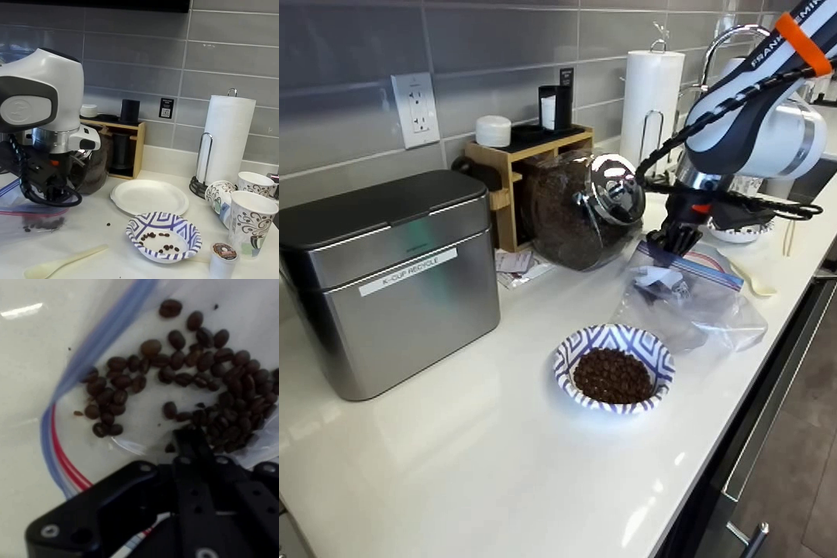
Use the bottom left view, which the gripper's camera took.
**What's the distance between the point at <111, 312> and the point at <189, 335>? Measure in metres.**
approximately 0.042 metres

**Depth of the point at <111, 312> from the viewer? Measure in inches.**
approximately 5.2 inches

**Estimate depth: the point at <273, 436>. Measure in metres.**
approximately 0.193 metres

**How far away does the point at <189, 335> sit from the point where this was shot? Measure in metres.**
approximately 0.147 metres

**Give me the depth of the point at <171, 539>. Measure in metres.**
approximately 0.084 metres

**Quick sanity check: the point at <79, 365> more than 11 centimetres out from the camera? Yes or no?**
yes

